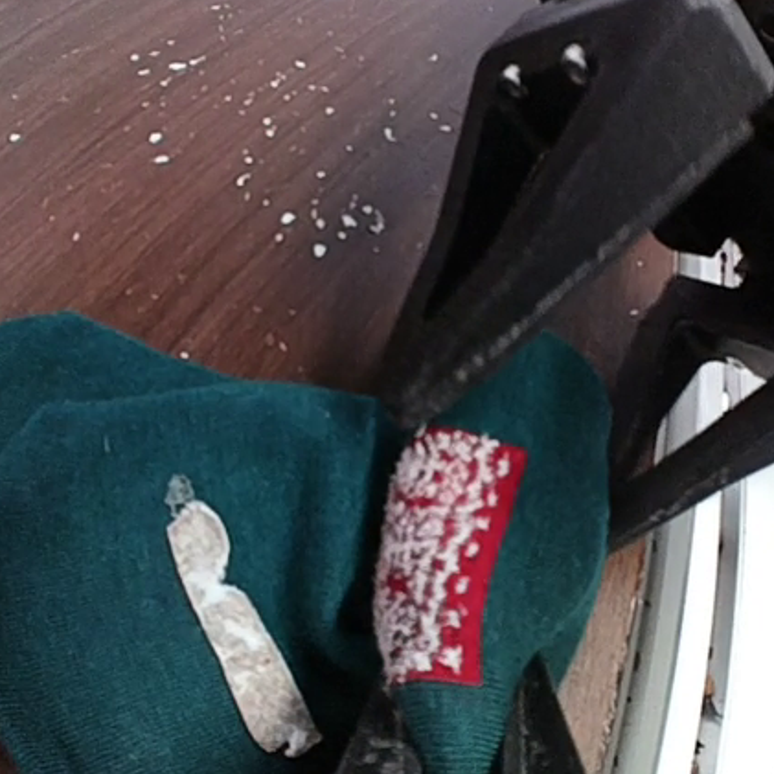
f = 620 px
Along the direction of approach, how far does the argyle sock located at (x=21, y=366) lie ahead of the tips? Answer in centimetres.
2.5 cm ahead.
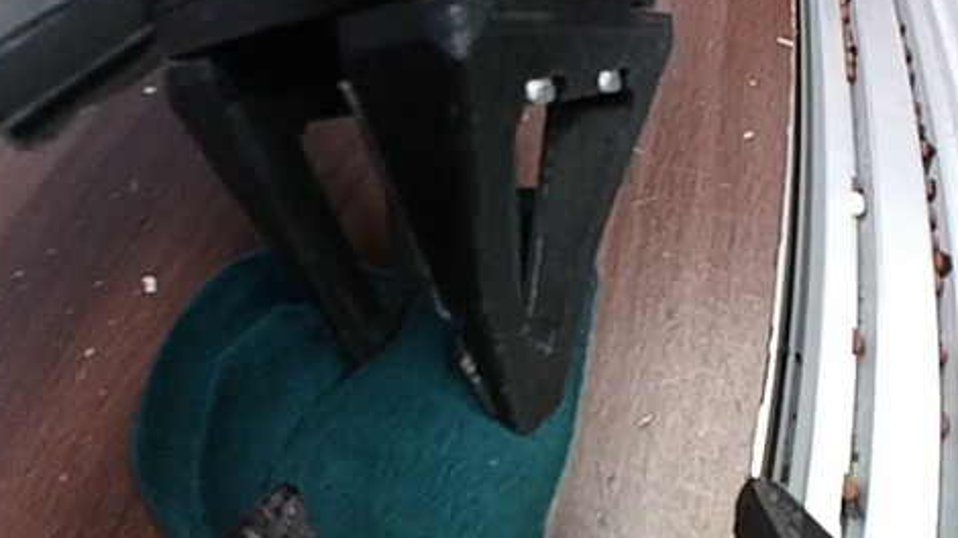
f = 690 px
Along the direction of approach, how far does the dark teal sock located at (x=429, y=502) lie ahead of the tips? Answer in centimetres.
0.6 cm ahead.
